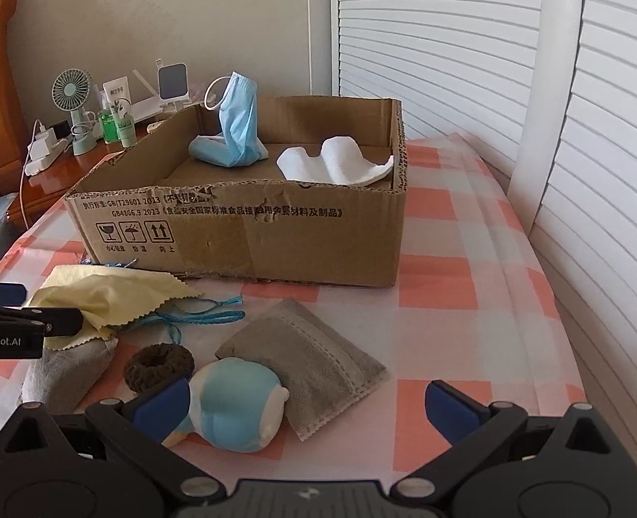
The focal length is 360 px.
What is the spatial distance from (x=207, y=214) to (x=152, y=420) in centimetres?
15.9

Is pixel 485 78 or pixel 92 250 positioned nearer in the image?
pixel 92 250

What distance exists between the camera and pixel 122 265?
0.269 meters

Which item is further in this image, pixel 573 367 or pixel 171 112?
pixel 171 112

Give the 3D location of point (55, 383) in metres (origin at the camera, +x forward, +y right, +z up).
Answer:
(0.167, -0.157, -0.070)

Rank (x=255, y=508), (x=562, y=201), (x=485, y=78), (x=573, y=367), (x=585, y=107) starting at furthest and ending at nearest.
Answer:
(x=485, y=78), (x=562, y=201), (x=585, y=107), (x=573, y=367), (x=255, y=508)

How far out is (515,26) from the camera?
0.323 m

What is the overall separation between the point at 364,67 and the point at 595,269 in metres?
0.686

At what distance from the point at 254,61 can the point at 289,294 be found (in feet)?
2.934

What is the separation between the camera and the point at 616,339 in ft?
0.822

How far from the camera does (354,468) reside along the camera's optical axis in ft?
0.511

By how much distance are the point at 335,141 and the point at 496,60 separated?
247 millimetres

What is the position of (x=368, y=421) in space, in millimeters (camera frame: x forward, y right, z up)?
(177, 27, -84)

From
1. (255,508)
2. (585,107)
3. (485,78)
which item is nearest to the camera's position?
(255,508)

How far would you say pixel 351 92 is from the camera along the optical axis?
88.7 centimetres

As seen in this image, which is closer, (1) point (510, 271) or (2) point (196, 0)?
(1) point (510, 271)

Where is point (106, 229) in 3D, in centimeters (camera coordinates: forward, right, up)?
(24.6, -16.1, 2.6)

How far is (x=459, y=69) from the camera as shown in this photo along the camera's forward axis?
1.492 ft

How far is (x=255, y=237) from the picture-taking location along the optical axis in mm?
233

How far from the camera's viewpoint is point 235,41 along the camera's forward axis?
0.860m

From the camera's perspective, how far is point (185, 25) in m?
0.791

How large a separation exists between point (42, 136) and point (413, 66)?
816 mm

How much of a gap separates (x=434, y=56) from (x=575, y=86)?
313 millimetres
